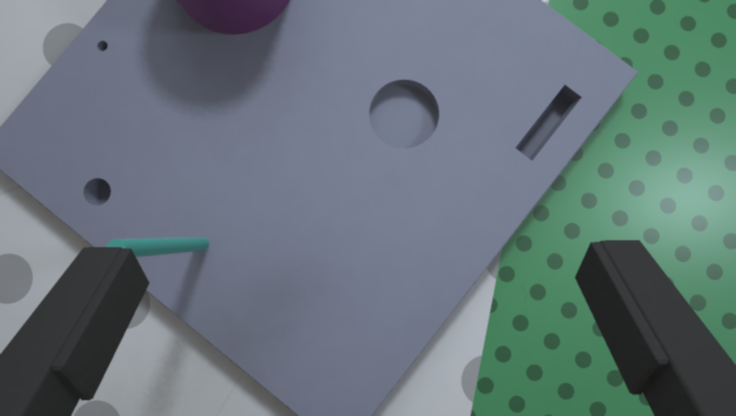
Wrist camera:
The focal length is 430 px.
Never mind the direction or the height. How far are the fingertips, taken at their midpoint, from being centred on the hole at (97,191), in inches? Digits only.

4

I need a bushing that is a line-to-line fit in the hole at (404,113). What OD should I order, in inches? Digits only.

1

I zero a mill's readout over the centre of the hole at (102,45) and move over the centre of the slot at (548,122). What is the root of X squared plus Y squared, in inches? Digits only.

7

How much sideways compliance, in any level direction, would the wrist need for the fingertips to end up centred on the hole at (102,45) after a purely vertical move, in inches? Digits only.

5

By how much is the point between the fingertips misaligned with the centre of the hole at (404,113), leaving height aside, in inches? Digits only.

2

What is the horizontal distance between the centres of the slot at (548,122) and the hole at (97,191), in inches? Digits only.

7

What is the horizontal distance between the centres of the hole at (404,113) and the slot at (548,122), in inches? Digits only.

2

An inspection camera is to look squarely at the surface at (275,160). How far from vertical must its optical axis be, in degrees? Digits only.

0

